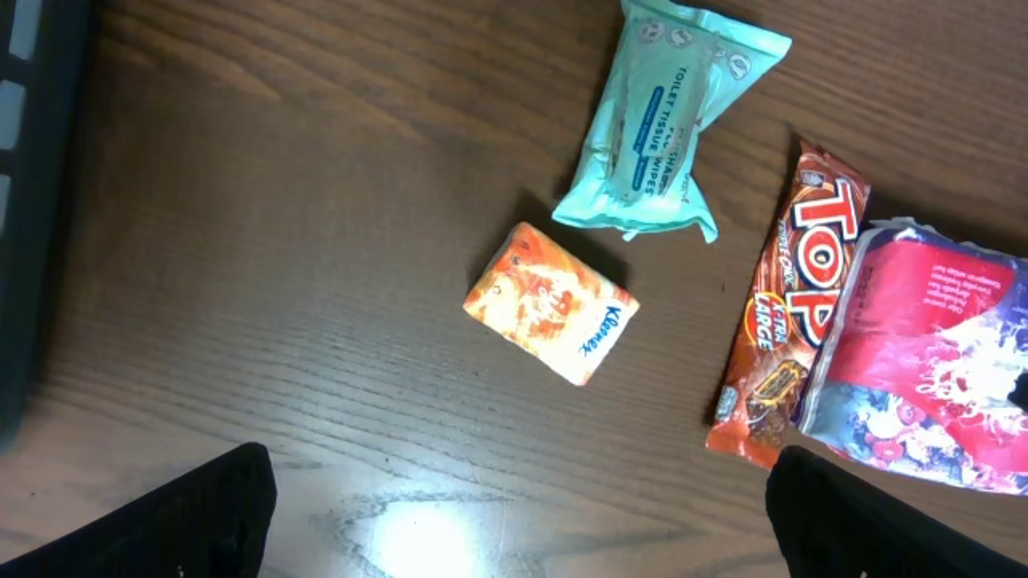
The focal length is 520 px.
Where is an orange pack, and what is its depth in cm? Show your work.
Location: (543, 299)
Endpoints: (491, 263), (610, 345)
Size in pixels = √((610 - 491)² + (345 - 263)²) = 145 px
Real size ≈ 7.2 cm
Distance = focal length · real size / size in pixels = 520 · 7.2 / 145 = 25.8 cm
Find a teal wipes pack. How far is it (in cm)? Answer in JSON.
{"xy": [694, 56], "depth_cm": 24.0}
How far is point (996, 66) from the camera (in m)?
0.31
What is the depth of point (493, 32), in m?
0.27
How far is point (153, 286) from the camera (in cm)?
26.3
